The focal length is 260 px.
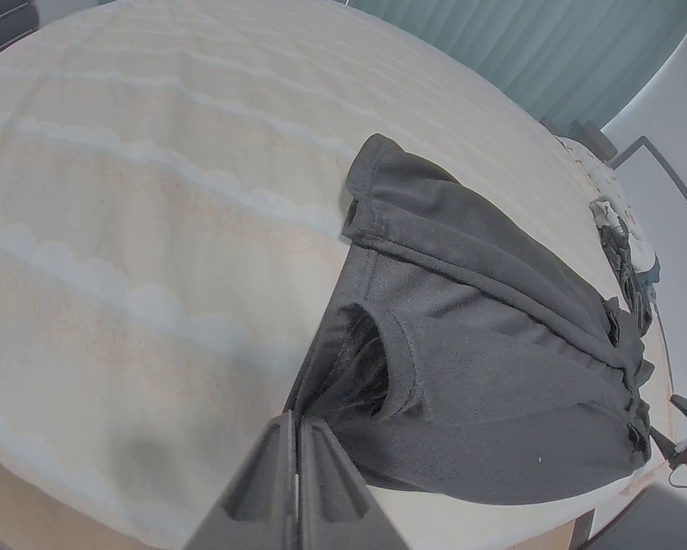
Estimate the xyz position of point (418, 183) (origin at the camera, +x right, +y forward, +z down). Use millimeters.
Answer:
(51, 168, -61)

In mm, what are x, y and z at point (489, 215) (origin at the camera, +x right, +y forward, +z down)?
(109, 183, -44)

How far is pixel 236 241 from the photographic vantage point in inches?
4.39

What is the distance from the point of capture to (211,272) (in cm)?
9.9

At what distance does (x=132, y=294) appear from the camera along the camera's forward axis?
0.08 m

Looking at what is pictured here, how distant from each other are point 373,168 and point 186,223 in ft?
0.37

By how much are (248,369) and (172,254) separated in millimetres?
59

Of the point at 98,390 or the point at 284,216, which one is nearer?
the point at 98,390

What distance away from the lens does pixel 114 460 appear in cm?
5.3

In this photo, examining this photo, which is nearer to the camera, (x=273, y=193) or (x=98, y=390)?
(x=98, y=390)

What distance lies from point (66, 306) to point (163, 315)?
0.04 metres

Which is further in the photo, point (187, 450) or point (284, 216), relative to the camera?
point (284, 216)

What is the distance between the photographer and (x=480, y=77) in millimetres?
909

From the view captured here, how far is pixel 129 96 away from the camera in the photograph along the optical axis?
12.3 centimetres

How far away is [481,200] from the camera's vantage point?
0.595 ft

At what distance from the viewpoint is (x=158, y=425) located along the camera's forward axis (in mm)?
66

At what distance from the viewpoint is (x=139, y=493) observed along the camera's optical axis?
0.05 m

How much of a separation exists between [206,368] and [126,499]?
2.33 inches

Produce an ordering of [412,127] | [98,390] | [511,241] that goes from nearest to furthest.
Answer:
[98,390]
[511,241]
[412,127]

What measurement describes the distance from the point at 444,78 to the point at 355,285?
61.0 cm

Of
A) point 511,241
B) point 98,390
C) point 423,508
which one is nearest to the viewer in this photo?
point 98,390

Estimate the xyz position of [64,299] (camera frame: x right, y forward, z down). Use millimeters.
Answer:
(-109, 65, 8)

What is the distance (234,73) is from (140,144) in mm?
128
